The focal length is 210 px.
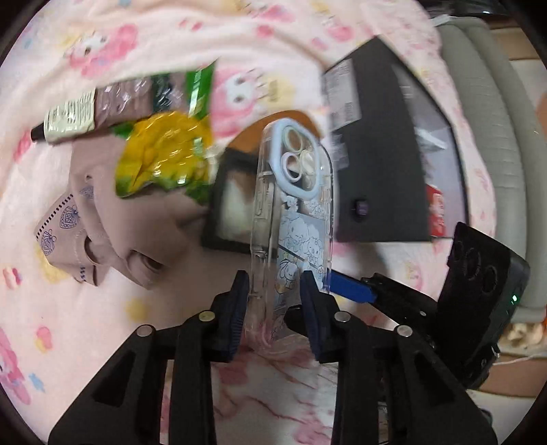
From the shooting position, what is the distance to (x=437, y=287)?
1.036ft

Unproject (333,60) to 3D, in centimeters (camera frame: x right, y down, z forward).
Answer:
(8.3, -22.4, 21.5)

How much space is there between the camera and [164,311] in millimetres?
126

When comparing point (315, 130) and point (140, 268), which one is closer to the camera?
point (140, 268)

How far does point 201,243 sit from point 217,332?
0.082 metres

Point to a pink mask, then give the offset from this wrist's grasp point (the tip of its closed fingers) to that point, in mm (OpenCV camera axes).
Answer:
(103, 219), offset (-119, -38, -18)

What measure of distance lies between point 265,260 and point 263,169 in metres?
0.056

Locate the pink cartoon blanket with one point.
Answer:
(103, 325)

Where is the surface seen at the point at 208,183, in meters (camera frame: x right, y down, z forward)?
(-0.045, -0.029, 0.144)

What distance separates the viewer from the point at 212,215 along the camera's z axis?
0.474 feet

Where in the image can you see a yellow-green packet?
(164, 154)

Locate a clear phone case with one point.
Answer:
(292, 219)

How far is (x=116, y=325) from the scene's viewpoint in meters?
0.109

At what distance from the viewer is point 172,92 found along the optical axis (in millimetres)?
135

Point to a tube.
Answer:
(99, 110)

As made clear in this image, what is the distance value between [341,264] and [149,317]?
7.01 inches

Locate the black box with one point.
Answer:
(383, 164)

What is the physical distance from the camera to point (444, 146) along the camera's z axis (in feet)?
1.032

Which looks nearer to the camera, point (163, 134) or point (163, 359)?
point (163, 359)

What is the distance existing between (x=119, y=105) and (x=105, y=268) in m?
0.125

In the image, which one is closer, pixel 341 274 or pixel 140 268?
pixel 140 268

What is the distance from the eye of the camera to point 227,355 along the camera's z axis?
2.52 inches

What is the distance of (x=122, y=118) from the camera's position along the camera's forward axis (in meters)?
0.115
